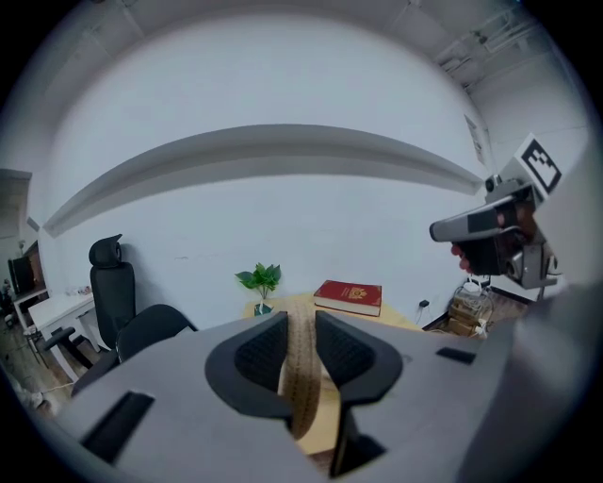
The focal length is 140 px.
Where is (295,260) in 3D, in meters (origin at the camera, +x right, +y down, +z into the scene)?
(-0.031, 0.094, 0.703)

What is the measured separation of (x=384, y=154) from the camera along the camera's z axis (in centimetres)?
70.9

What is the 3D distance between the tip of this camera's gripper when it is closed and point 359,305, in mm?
485

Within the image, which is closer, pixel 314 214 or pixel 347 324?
pixel 347 324

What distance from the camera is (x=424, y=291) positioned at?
0.92 m

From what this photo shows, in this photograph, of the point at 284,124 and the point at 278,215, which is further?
the point at 278,215

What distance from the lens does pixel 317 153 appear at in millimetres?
649

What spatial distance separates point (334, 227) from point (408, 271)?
654 millimetres

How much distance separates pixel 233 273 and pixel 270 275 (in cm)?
20.1

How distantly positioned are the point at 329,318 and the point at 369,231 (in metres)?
0.76

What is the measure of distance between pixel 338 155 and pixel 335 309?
75.2 cm

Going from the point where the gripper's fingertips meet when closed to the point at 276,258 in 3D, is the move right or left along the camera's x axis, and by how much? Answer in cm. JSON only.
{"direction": "left", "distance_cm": 13.0}

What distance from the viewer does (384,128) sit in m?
0.53

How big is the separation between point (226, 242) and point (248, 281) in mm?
212

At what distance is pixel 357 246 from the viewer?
752mm

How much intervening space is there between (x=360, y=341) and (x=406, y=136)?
0.95 metres

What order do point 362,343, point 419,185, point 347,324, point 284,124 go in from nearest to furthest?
point 362,343
point 347,324
point 284,124
point 419,185

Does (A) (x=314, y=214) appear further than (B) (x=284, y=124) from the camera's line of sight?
Yes

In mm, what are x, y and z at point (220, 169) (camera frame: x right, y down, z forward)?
(-384, -347, 583)

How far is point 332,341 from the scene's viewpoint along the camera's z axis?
3.50 inches

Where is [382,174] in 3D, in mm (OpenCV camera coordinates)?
(478, -401, 724)

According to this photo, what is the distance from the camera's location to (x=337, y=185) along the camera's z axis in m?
0.69

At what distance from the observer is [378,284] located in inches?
32.00

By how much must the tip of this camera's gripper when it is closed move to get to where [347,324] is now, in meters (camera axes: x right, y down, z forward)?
(0.022, 0.002, -0.025)

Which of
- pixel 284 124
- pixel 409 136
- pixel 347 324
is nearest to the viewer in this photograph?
pixel 347 324

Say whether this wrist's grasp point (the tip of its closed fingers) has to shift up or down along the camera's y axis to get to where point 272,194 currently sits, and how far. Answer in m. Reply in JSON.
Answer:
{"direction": "up", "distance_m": 0.276}

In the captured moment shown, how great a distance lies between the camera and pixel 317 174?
26.18 inches
